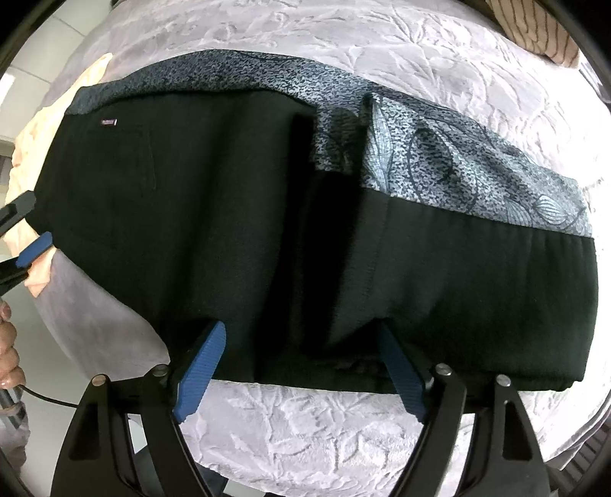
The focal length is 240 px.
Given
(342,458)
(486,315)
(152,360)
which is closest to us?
(486,315)

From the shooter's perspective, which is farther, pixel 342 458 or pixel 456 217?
pixel 342 458

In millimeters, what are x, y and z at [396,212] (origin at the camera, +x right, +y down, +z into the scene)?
(52, -27, 120)

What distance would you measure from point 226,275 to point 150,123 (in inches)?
5.74

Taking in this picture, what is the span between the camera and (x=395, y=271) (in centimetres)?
11.9

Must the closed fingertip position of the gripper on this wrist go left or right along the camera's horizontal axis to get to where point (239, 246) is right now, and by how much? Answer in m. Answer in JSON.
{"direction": "left", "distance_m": 0.033}

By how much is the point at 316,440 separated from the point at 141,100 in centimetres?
68.8

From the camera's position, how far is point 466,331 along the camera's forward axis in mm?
115

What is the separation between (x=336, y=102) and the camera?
0.439 feet

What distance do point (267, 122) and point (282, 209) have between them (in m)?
0.059

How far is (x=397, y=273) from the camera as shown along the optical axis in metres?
0.119

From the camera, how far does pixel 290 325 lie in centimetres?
12.4

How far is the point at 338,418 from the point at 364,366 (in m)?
0.452

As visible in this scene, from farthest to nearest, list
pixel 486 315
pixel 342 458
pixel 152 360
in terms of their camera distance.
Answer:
1. pixel 342 458
2. pixel 152 360
3. pixel 486 315

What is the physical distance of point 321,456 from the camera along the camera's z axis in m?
0.444

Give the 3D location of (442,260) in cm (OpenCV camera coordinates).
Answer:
(8.4, -0.1, 12.1)

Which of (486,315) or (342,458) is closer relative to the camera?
(486,315)

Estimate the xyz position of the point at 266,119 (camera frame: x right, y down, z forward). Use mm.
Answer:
(-22, -89, 128)

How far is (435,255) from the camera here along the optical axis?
12.1 centimetres

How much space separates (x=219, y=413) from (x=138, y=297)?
510mm

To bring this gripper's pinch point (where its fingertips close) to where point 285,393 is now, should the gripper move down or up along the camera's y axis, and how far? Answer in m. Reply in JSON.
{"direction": "down", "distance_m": 0.259}

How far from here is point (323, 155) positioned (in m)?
0.124

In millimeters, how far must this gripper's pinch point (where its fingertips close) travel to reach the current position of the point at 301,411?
450

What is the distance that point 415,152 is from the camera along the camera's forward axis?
119 mm

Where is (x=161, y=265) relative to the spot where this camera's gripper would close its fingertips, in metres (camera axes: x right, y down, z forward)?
(-0.089, -0.034, 0.001)

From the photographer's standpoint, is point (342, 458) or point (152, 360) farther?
point (342, 458)
